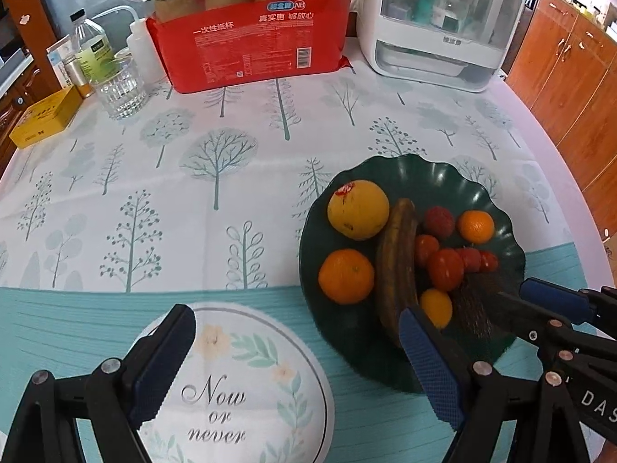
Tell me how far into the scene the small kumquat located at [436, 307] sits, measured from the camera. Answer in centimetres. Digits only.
21
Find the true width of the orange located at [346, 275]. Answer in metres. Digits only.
0.05
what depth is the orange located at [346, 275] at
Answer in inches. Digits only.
9
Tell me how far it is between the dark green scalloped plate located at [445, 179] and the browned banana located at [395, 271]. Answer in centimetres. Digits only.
14
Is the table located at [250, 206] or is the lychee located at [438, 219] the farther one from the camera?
table
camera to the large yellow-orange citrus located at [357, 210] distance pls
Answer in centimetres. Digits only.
23
